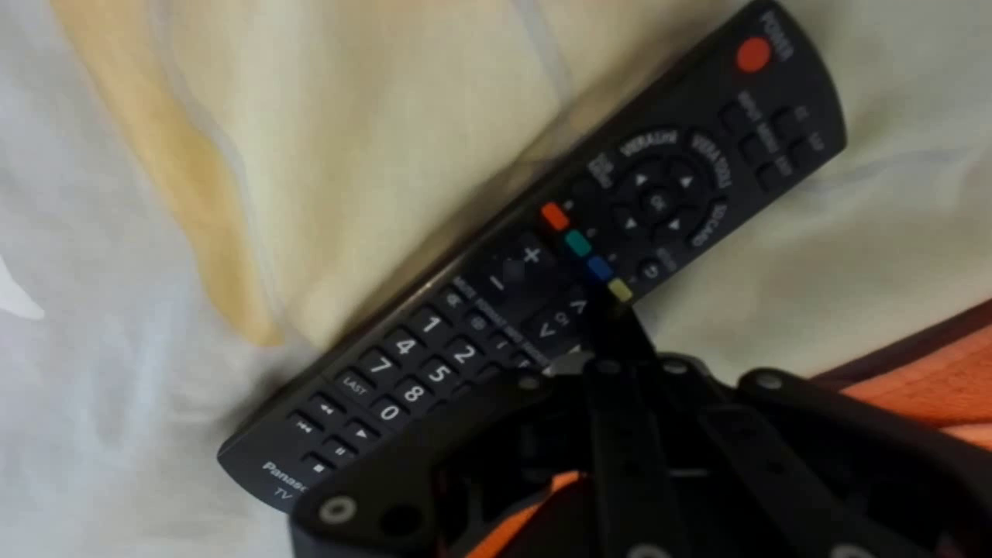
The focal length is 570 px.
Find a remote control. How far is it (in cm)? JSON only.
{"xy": [728, 130], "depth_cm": 14.9}
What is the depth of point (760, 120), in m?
0.149
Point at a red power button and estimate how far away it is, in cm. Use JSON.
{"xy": [756, 49], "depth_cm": 14.1}
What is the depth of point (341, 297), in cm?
16.8
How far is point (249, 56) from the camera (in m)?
0.141
